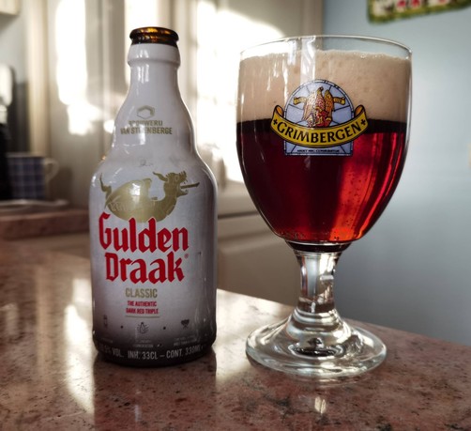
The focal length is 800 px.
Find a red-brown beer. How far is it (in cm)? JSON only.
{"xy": [322, 181], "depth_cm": 40.4}
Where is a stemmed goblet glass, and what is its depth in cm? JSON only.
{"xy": [322, 177], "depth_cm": 40.3}
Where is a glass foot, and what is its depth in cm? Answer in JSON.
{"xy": [315, 351], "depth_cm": 41.5}
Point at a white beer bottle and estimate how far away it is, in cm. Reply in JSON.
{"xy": [154, 222], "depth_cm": 38.9}
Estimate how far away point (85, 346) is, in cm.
43.2
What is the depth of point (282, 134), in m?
0.406
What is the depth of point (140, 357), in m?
0.397
